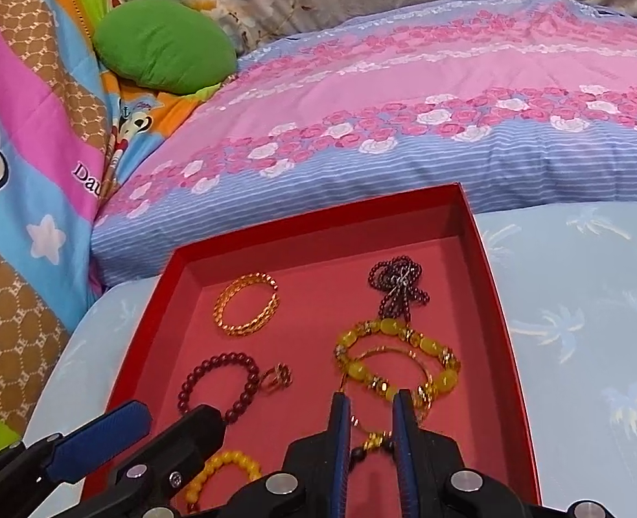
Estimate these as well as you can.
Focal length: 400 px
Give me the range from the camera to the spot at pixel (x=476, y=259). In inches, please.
Approximately 9.0 in
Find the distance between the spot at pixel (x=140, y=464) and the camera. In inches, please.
Approximately 4.0 in
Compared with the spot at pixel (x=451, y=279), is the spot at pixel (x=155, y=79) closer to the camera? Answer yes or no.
No
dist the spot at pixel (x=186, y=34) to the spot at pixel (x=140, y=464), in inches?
Approximately 35.5 in
